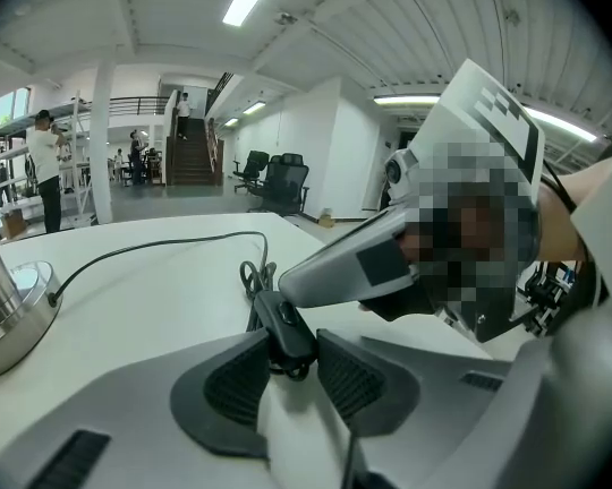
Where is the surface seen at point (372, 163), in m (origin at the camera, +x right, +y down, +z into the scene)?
(1.508, -1.821, 3.577)

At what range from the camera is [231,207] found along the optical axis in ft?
10.381

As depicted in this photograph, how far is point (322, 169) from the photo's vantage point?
2.993 meters

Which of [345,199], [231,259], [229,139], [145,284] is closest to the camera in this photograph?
[145,284]

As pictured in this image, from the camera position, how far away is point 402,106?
2682 millimetres

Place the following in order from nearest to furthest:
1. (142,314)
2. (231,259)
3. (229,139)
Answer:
1. (142,314)
2. (231,259)
3. (229,139)

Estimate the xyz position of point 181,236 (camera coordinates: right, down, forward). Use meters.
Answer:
(-0.217, -0.016, 0.257)

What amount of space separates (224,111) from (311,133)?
10.687 feet

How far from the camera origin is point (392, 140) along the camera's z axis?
3.692m

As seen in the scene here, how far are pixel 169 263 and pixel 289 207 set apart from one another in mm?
2131

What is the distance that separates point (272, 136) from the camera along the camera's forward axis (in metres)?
3.924

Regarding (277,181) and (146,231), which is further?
(277,181)

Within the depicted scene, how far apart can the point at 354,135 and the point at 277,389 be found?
3.743 metres

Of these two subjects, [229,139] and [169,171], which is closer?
[169,171]

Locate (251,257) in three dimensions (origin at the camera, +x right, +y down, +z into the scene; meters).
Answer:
(-0.080, 0.019, 0.242)

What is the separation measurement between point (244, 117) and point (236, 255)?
252.47 inches

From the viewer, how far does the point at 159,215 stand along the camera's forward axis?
227.8cm

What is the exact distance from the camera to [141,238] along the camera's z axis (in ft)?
0.726

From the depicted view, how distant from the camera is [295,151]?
342.4 centimetres

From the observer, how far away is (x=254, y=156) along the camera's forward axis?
3785 mm

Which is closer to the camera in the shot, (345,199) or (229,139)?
(345,199)

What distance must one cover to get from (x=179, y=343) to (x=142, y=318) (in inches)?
1.92

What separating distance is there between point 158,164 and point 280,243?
560.3 cm
